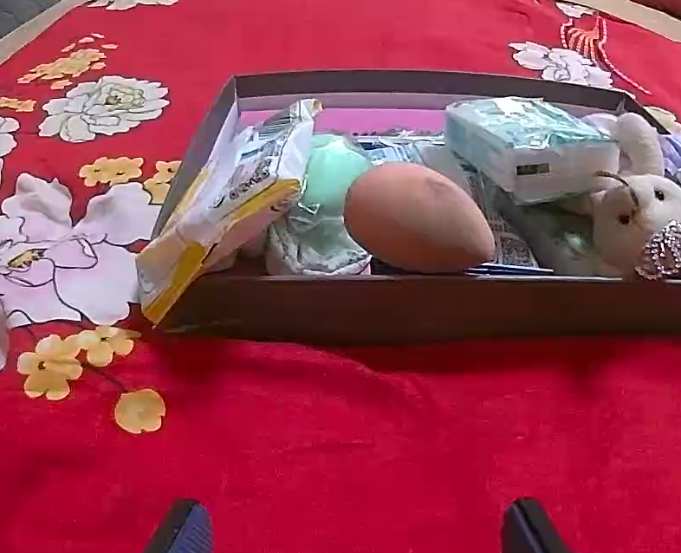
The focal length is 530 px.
(1) Depth-wise, the dark shallow box near 453,307 or the yellow-edged packet near 228,194: which comes first?
Options: the dark shallow box | the yellow-edged packet
Solution: the yellow-edged packet
(2) Find the depth of the tissue pack near 528,147.
Options: 3in | 5in | 7in
Solution: 7in
(3) In this picture, how far from the camera is the brown egg-shaped soft toy near 418,220?
Options: 7in | 11in
Solution: 7in
(4) how far away is the spot at pixel 227,61 from the camera in this shot
Options: 17in | 125in | 33in | 64in
Solution: 17in
